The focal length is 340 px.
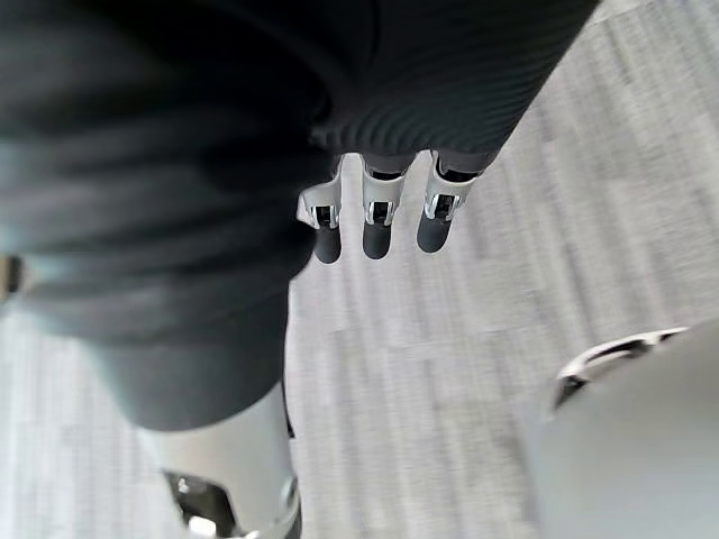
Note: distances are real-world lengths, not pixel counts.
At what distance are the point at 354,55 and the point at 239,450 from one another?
0.079 metres

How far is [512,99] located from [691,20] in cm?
70.7

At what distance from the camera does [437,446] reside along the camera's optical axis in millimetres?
561

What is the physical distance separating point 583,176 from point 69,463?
4.875 ft

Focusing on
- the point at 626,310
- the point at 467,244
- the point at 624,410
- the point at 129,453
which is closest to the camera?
the point at 624,410

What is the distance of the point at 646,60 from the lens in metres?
0.500

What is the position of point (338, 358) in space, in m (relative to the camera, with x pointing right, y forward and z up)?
(-0.025, 0.662, -0.149)

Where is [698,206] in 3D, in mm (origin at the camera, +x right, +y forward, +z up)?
(469, 453, 104)

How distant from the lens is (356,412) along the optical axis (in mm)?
632

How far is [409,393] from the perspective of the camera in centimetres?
59.3

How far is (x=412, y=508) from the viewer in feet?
1.855

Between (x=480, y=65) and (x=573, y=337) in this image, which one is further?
(x=573, y=337)

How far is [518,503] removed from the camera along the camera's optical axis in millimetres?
500

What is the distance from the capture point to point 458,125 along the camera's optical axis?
82 mm

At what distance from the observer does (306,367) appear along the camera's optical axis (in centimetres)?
69.1

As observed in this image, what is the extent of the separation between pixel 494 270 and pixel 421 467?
1.148ft

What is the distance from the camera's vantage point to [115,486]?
0.907 metres

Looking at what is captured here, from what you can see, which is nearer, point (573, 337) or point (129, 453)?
point (573, 337)

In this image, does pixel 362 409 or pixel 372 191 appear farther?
pixel 362 409

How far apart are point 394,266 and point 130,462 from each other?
2.847 ft

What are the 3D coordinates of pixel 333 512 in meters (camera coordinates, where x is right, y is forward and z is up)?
(-0.034, 0.625, -0.423)

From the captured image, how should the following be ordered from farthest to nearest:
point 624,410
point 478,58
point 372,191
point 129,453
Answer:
point 129,453, point 624,410, point 372,191, point 478,58

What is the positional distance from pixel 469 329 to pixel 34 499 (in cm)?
148.9
